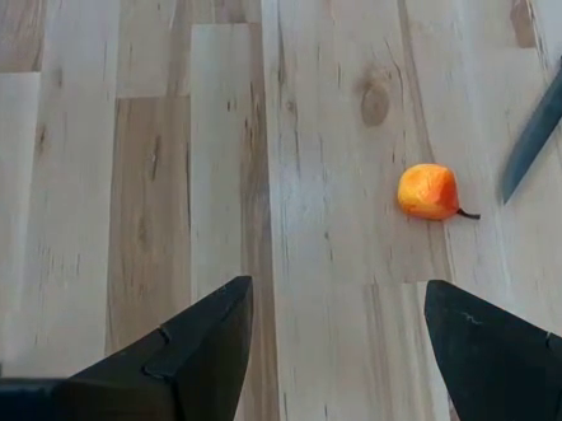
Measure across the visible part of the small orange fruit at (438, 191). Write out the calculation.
Real size ~ 2.8 cm
Endpoints: (438, 165), (438, 219)
Size in pixels = 219 - 165 = 54 px
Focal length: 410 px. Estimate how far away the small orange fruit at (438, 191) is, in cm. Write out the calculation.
Depth = focal length * real size / size in pixels = 410 * 2.8 / 54 = 21.3 cm
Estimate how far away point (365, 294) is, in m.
0.225
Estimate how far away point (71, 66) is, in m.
0.245
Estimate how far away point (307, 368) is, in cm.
21.5
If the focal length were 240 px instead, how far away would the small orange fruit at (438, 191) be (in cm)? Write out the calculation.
Depth = focal length * real size / size in pixels = 240 * 2.8 / 54 = 12.4 cm
